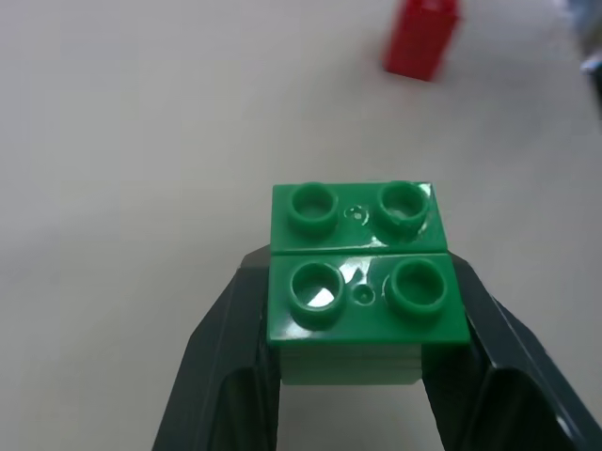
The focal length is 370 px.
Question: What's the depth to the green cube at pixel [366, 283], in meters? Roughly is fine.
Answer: 0.07

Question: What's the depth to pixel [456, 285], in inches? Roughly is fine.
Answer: 3

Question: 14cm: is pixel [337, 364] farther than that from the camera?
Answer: No

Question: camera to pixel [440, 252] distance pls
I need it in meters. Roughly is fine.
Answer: 0.07

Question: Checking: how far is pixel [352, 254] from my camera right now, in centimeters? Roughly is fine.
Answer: 7

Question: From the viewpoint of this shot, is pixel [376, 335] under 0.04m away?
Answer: No

